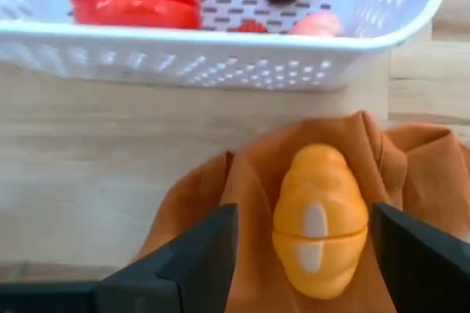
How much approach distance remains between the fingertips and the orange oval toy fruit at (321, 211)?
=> Approximately 0.021 m.
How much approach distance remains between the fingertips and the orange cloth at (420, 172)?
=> Approximately 0.048 m.
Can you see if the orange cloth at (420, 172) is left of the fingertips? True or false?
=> False
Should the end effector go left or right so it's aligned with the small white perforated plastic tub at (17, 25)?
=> left
